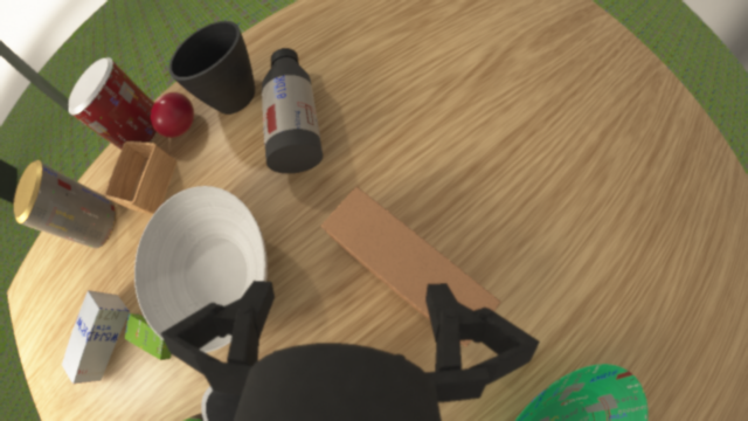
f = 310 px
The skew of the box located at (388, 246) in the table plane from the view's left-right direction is 41°.
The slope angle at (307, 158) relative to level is 90°.
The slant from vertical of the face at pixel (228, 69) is 6°.
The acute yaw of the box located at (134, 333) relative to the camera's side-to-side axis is 11°.
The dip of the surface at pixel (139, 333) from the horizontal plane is 0°.
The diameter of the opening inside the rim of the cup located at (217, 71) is 74 mm.
